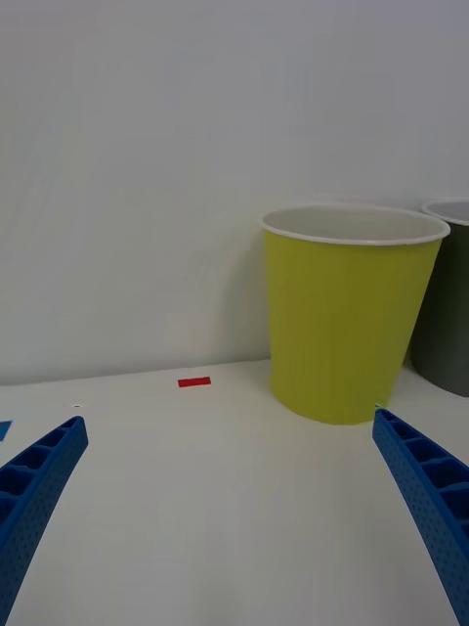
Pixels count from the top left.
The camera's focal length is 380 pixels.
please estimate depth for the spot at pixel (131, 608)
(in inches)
11.1
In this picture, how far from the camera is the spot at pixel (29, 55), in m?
0.402
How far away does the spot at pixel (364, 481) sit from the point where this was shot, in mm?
389
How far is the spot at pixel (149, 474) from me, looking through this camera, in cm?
40.0
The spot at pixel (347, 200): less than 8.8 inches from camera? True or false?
False.
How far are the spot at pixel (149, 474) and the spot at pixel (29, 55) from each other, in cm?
46.0
